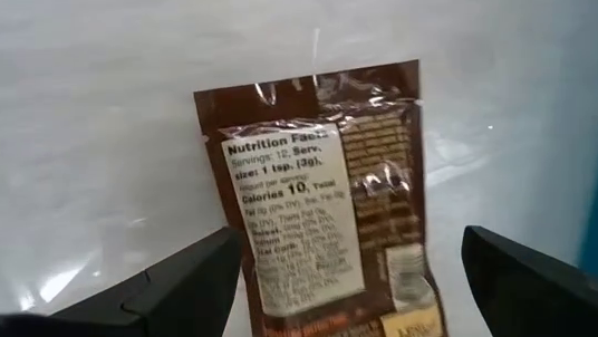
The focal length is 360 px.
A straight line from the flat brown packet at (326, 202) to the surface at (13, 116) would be 10 centimetres long.
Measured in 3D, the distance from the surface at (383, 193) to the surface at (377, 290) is 4 centimetres.
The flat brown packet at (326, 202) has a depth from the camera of 12 centimetres.
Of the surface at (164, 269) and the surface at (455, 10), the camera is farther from the surface at (455, 10).
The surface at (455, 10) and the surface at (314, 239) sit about 10 centimetres from each other.
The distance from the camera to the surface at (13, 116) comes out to 12 centimetres.
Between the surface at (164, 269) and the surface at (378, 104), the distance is 9 centimetres.
